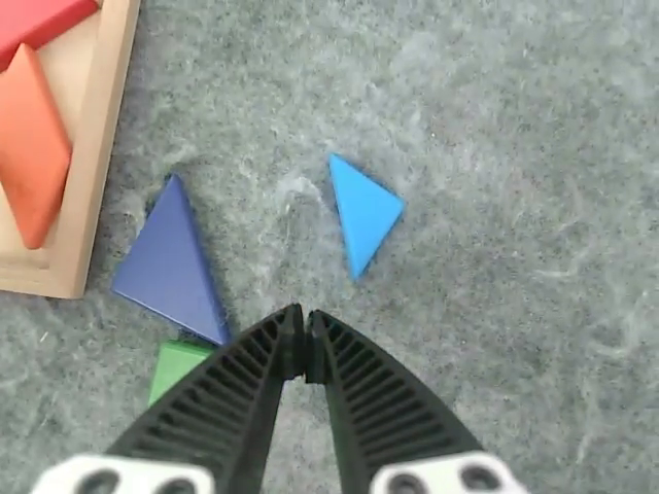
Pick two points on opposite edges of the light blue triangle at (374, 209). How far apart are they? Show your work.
True size ≈ 2.5 cm
Endpoints: (339, 217), (403, 204)
Size in pixels = √((403 - 339)² + (217 - 204)²) = 65 px
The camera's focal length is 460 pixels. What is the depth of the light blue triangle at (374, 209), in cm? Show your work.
Distance from the camera = focal length × true size / size in pixels = 460 × 2.5 / 65 = 17.7 cm
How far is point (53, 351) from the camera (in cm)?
17.2
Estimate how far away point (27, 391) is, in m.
0.170
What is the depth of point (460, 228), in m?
0.185
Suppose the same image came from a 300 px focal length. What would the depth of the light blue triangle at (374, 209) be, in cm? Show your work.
Distance from the camera = focal length × true size / size in pixels = 300 × 2.5 / 65 = 11.5 cm
